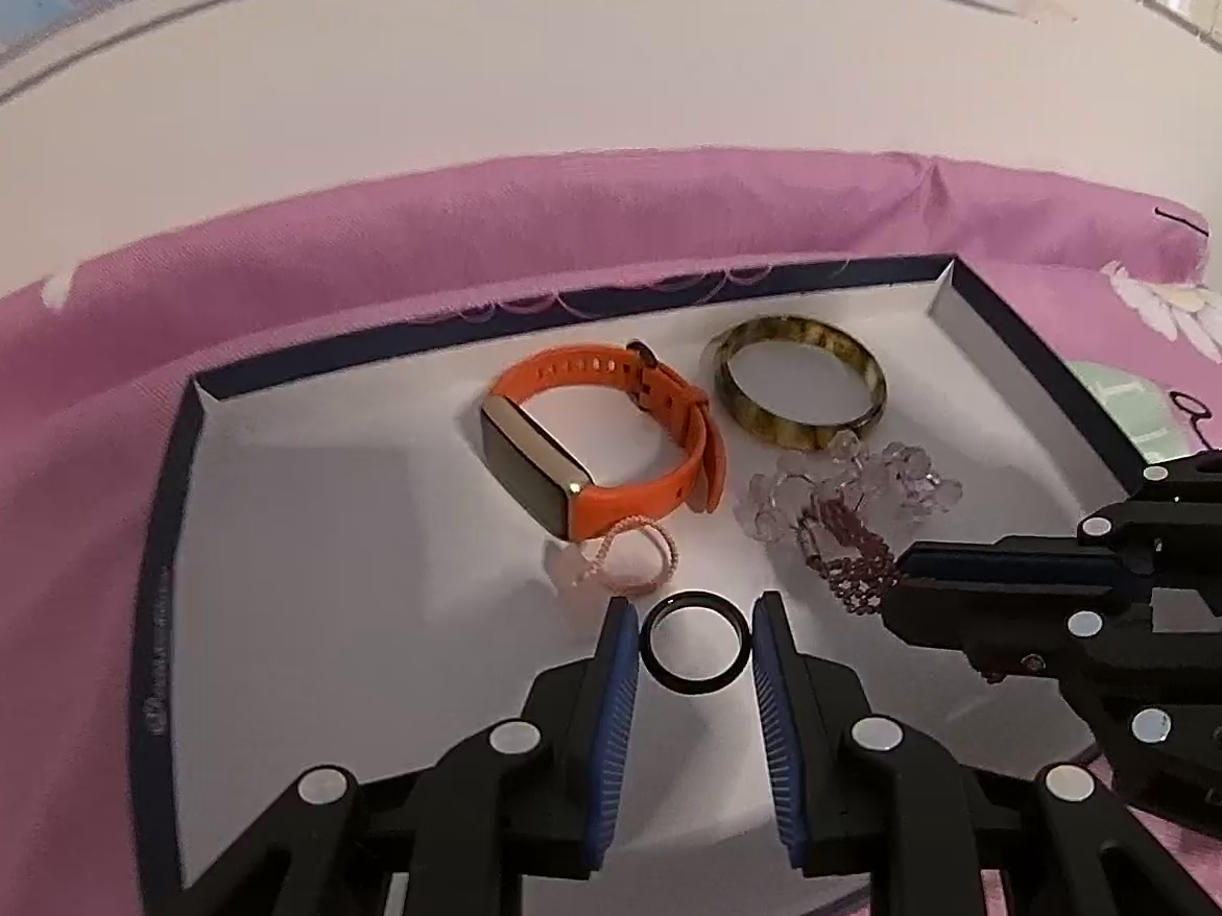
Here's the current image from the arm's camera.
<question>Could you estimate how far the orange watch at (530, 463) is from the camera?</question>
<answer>It's about 16.0 cm away.</answer>
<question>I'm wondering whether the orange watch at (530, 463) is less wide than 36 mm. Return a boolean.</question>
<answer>false</answer>
